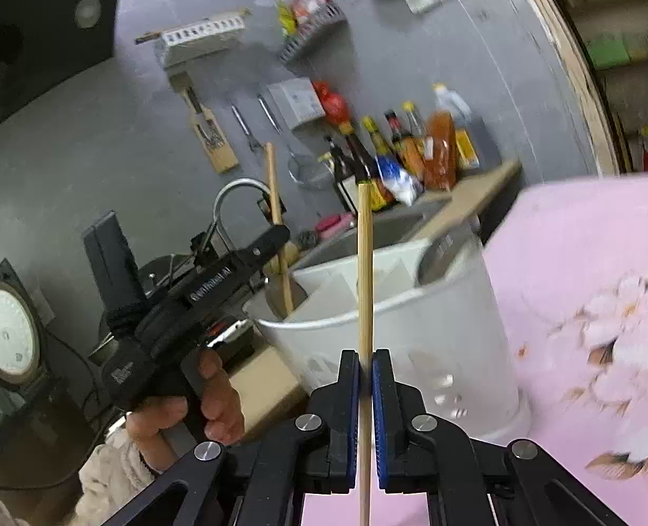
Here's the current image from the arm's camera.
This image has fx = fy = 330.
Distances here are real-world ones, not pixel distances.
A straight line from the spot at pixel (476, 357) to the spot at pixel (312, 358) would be 9.0cm long.
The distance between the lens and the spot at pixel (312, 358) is 17.9cm.
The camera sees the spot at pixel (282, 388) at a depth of 35.0cm.
